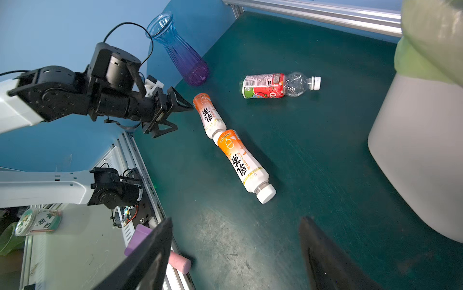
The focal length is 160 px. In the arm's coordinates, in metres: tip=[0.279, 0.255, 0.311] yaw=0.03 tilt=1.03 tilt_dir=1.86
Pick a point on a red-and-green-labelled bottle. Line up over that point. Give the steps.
Red-and-green-labelled bottle: pixel (272, 85)
Where the gripper would land: (286, 228)
Error right in the picture ≈ 0.021 m, ignoring height (the point only appears left of the landing spot because of the viewpoint)
Error up in the picture ≈ 0.311 m
Picture right, in the arm's axes = (cos(yaw), sin(yaw)) = (cos(0.03), sin(0.03)) = (1.000, 0.030)
Picture up, in the arm's axes = (-sin(yaw), cos(yaw)) = (-0.030, 1.000)
Move = error right · picture right + error up · picture up = 0.021 · (1.000, 0.030) + 0.311 · (-0.030, 1.000) = (0.012, 0.312) m
Target = tip + move = (0.279, 0.255) + (0.012, 0.312) = (0.291, 0.567) m
Length of the move = √(0.012² + 0.312²) = 0.312 m
Lined up already (within 0.02 m)? 0.312 ≥ 0.02, so no
